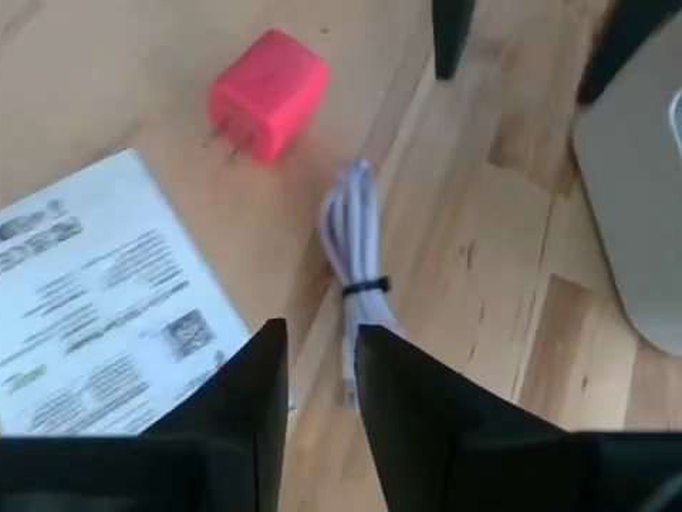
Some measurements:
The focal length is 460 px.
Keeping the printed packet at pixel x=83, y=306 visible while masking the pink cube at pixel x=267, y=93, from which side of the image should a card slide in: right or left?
right

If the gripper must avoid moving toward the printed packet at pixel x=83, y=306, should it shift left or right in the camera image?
right

